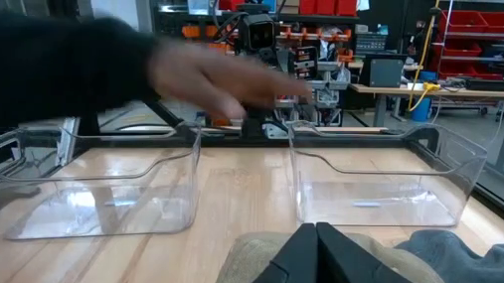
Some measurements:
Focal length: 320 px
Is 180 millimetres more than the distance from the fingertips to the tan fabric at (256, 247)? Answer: Yep
